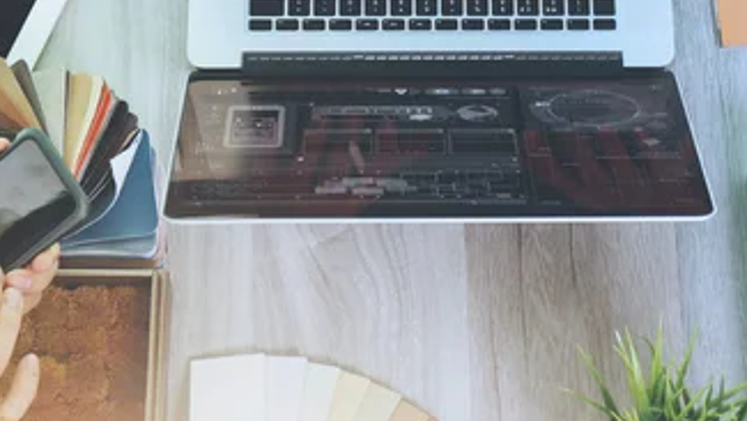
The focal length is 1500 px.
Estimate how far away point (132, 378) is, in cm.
106.6
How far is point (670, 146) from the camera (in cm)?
109.0
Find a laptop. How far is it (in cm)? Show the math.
Position in the image: (433, 47)
Endpoints: (189, 28), (667, 60)
Size in pixels = √((667 − 189)² + (60 − 28)²) = 479 px
Actual size ≈ 35.9 cm
Depth = focal length × actual size / size in pixels = 1500 × 35.9 / 479 = 112.4 cm
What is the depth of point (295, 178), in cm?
106.8
